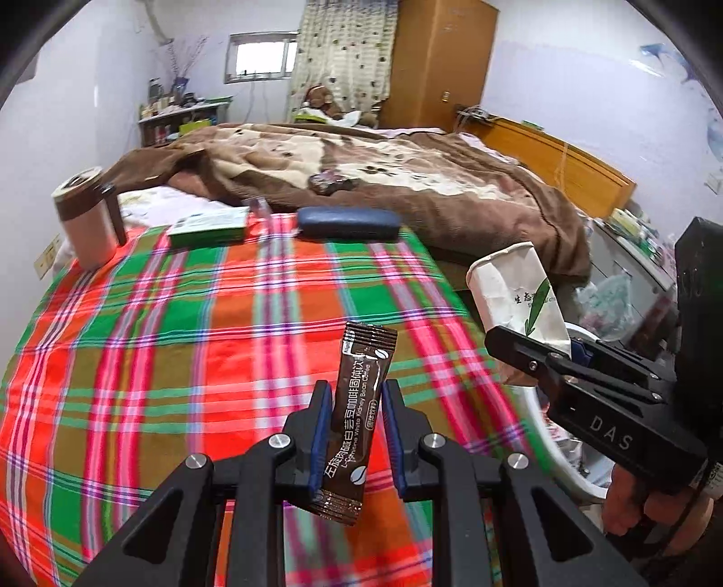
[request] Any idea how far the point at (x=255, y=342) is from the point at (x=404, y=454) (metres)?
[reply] 0.177 metres
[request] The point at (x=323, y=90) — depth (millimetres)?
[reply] 1811 millimetres
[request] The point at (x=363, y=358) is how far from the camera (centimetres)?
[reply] 12.5 centimetres
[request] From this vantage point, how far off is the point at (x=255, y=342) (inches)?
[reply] 8.7 inches
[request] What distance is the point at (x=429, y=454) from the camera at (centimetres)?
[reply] 7.3 centimetres
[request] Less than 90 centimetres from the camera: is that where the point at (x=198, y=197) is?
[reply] yep
